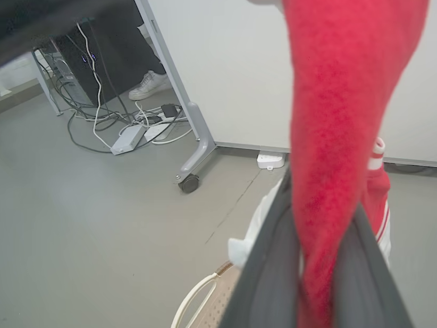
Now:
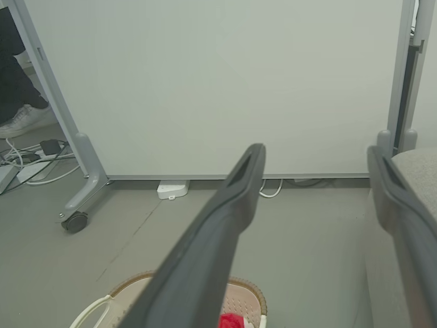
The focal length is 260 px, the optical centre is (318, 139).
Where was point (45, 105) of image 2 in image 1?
[164, 71]
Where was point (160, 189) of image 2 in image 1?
[259, 158]
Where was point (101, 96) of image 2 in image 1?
[208, 67]
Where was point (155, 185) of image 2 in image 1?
[255, 154]
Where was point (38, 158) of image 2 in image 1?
[160, 120]
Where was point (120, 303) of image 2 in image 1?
[225, 280]
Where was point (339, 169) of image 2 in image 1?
out of view
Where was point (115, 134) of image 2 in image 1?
[221, 105]
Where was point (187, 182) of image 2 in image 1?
[284, 155]
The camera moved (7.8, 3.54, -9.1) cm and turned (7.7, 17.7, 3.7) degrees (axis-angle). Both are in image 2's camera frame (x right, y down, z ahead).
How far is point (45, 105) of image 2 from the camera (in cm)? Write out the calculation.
In image 1: (164, 71)
Lens distortion: too large to triangulate
Depth ≈ 142.9 cm
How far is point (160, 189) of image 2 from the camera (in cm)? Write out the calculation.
In image 1: (259, 158)
Lens distortion: small
With the camera's turn undone = (259, 158) rotated by (-7.7, -17.7, -3.7) degrees = (165, 206)
Shift in y = 206 - 189 = 17 px
Pixels from centre = 206 - 139 = 67 px
Depth = (focal length * move down - pixels from centre * move ahead) / shift = (260 * 3.54 - 67 * (-9.1)) / 17 = (920.4 - (-609.7)) / 17 = 1530.1 / 17 = 90.0 cm
